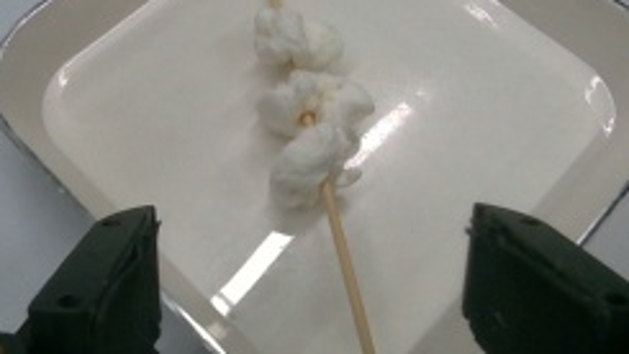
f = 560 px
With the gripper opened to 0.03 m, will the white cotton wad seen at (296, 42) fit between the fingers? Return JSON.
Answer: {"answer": true}
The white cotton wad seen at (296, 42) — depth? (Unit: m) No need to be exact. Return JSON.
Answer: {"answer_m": 0.16}
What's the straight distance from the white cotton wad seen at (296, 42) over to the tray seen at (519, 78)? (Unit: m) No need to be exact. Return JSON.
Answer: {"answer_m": 0.07}
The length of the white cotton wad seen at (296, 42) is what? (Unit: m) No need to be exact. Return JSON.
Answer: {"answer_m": 0.03}
